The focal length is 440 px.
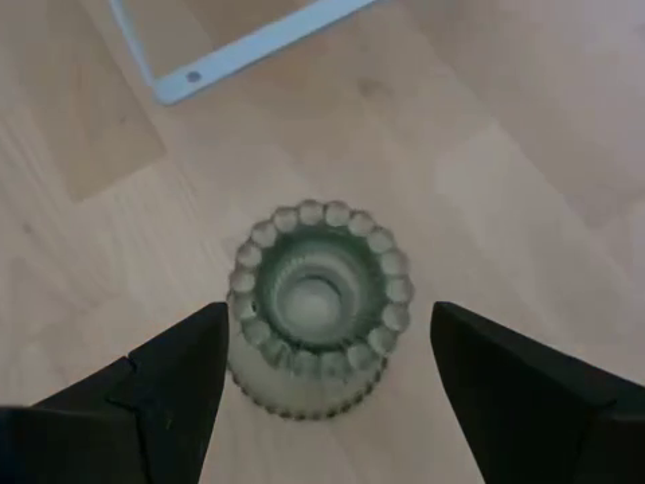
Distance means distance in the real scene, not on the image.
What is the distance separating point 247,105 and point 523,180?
13.2 centimetres

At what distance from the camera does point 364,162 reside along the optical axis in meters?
0.202

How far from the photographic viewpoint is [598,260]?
19.6 cm

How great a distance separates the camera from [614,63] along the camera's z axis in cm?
22.9

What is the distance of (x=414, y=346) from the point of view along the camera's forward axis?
178mm

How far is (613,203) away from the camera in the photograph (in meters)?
0.205

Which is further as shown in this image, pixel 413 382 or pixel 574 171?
pixel 574 171

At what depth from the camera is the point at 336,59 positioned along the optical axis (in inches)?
8.63

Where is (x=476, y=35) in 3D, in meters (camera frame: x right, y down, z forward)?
(0.078, -0.106, 0.229)

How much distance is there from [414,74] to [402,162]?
49mm

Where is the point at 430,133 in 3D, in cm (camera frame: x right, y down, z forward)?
(5.0, -5.1, 20.9)

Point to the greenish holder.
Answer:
(315, 323)

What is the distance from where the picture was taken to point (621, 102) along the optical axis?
8.74 inches

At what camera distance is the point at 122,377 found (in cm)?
6.4

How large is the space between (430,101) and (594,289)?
11.0 cm

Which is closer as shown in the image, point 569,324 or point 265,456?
point 265,456

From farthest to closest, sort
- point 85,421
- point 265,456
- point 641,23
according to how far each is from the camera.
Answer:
point 641,23 > point 265,456 > point 85,421

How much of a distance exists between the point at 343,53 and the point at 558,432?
7.84 inches
